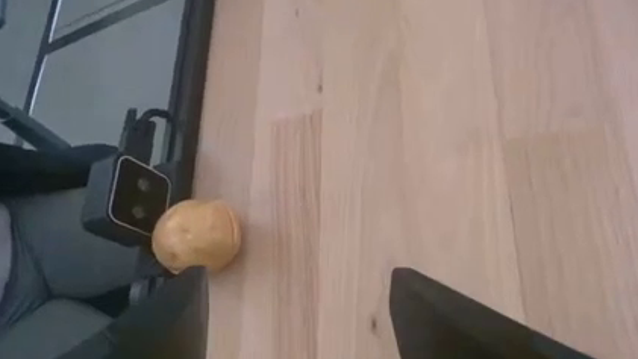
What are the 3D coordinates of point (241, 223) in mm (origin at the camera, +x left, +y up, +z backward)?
(48, -27, -298)

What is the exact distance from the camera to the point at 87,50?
218.3 centimetres

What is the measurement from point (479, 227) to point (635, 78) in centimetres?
9.3

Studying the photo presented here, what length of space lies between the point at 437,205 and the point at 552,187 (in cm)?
5.0

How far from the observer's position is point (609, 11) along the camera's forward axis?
0.254 m

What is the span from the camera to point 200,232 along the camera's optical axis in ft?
0.868

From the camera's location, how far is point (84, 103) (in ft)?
6.625

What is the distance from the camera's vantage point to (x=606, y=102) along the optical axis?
0.237 m

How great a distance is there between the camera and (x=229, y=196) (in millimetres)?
311

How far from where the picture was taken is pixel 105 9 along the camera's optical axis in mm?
2270

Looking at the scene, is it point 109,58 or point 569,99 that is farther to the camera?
point 109,58

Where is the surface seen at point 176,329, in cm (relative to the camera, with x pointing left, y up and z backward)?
(2.1, -2.2, -6.8)

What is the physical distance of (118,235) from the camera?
0.927 ft

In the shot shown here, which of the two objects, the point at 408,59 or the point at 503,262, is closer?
the point at 503,262

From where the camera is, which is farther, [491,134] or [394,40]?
[394,40]

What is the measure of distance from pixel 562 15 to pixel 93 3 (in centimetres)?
257.7

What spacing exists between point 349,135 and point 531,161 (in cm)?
9.6

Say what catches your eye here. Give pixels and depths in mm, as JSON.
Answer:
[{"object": "potato", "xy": [194, 235], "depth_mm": 264}]
